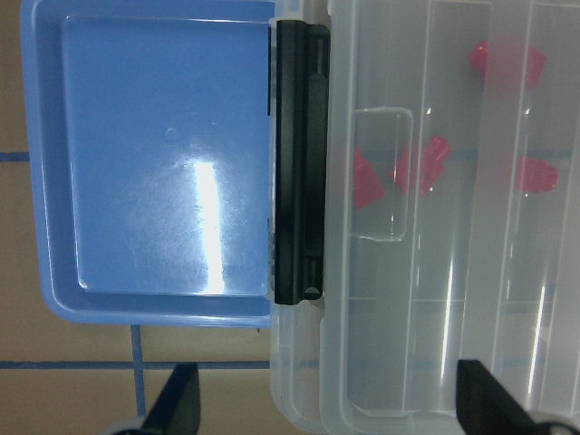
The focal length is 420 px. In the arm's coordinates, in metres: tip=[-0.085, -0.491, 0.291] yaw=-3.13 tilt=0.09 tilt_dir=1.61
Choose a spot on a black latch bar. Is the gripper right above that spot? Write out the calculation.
Black latch bar: pixel (300, 164)
Going straight down, the gripper lands at: (310, 267)
Error right in the picture ≈ -0.006 m
Error up in the picture ≈ 0.070 m
Picture right, in the arm's axes = (cos(yaw), sin(yaw)) = (cos(-3.13), sin(-3.13)) = (-1.000, -0.012)
Picture up, in the arm's axes = (-sin(yaw), cos(yaw)) = (0.012, -1.000)
Move = error right × picture right + error up × picture up = -0.006 × (-1.000, -0.012) + 0.070 × (0.012, -1.000) = (0.007, -0.070) m
New position = tip + move = (-0.085, -0.491) + (0.007, -0.070) = (-0.078, -0.561) m
Distance to move = √(0.007² + (-0.070)²) = 0.070 m
Lined up (within 0.02 m)? 0.070 ≥ 0.02, so no
